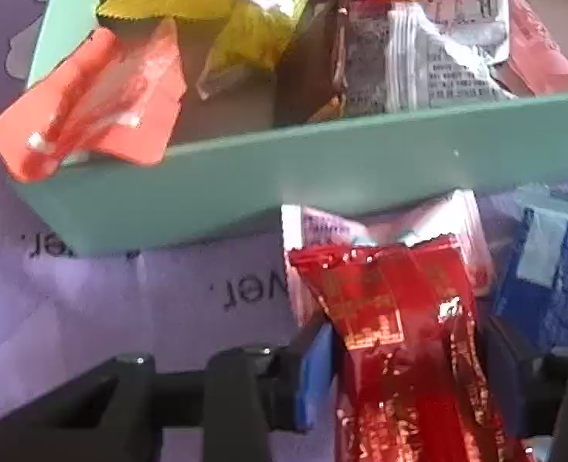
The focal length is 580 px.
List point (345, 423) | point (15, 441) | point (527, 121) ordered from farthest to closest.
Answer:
point (527, 121)
point (345, 423)
point (15, 441)

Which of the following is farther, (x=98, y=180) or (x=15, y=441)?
(x=98, y=180)

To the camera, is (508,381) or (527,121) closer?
(508,381)

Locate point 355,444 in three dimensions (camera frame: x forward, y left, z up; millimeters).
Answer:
(133, -16, -52)

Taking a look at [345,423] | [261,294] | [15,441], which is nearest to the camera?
[15,441]

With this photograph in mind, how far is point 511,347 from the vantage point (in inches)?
4.56

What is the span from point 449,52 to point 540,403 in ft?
0.438

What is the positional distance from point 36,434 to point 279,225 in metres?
0.141

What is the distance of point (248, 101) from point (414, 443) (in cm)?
15.2

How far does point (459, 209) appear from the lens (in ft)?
0.646

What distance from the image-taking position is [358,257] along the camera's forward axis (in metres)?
0.156

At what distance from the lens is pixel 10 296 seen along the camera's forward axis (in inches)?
8.38

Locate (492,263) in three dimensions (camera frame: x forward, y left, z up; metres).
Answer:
(0.194, -0.073, -0.012)

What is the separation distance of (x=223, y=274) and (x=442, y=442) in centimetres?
10.4

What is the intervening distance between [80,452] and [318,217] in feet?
0.452

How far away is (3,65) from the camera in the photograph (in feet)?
0.889

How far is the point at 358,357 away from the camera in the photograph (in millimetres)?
142

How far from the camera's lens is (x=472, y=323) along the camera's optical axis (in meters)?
0.142

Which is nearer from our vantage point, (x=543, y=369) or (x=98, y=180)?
(x=543, y=369)

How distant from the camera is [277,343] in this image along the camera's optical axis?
19.3cm

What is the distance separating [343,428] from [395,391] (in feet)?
0.052

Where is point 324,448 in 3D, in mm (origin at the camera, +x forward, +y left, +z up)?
(173, -11, -69)

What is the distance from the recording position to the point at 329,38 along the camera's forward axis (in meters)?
0.202
